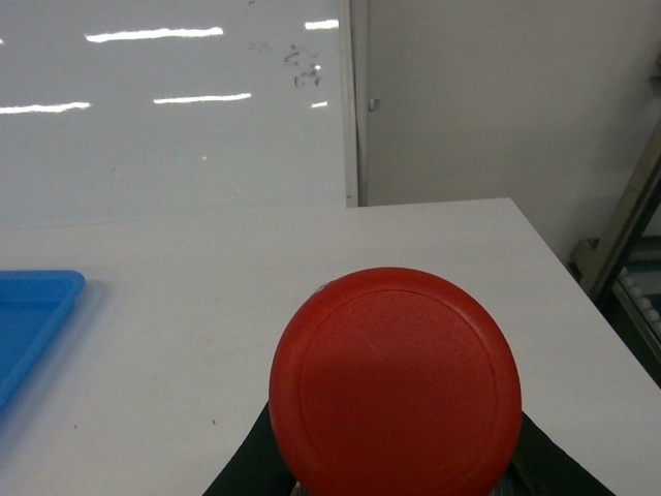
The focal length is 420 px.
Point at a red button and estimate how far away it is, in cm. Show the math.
Location: (395, 385)
Endpoints: (270, 381), (520, 381)
Span in the image = 520 - 270 = 250 px
Real span ≈ 3.9 cm
Depth = focal length × real span / span in the image = 420 × 3.9 / 250 = 6.6 cm
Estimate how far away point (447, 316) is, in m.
0.066
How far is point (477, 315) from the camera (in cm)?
6.7
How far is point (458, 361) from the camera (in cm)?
6.4
